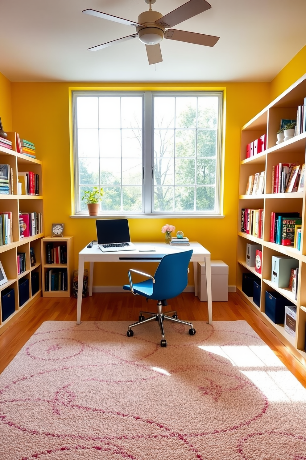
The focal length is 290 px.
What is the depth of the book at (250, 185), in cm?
364.8
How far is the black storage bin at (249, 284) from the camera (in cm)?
366.4
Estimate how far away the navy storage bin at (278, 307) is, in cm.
277.5
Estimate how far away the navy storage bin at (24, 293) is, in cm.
334.0
